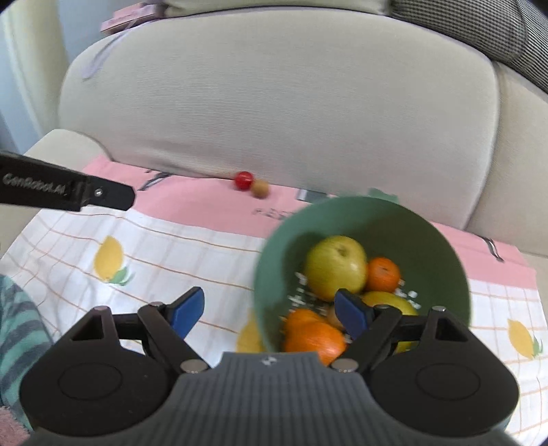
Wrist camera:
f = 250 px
how far away is the green colander bowl at pixel (432, 240) from the camera in this shot
Reply in plain English. 22 centimetres from the camera.
So how far away from us is the green apple at pixel (336, 268) in this picture? Reply in plain English. Roughly 22 centimetres from the viewpoint.
Find out if the spot at (479, 236) is farther than 70 centimetres from the camera
Reply YES or NO. NO.
From where this photo was taken, how far away is the spot at (302, 25)? Reply in plain English. That's 28 centimetres.
What's the depth of the spot at (213, 25) in this frame? Reply in plain English. Around 30 centimetres.
